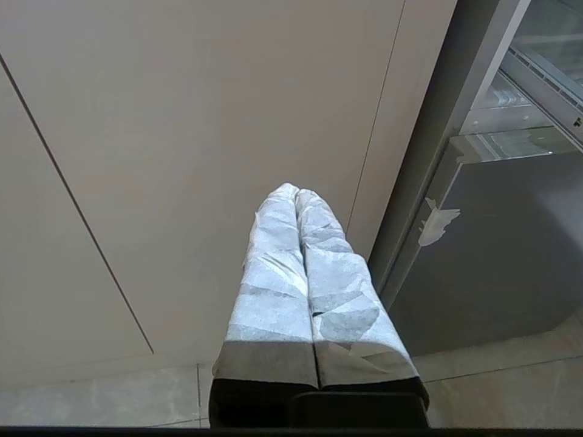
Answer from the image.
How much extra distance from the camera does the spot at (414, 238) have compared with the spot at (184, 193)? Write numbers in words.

One hundred twenty-one millimetres.

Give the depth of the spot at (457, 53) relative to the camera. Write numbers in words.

Five hundred forty-two millimetres.

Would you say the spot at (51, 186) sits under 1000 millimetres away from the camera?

Yes.

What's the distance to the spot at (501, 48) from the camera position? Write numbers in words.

Five hundred twenty millimetres.

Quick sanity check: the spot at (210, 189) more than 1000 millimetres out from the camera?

No.

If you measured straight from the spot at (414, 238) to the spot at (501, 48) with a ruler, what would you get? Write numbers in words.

Three hundred twenty millimetres.

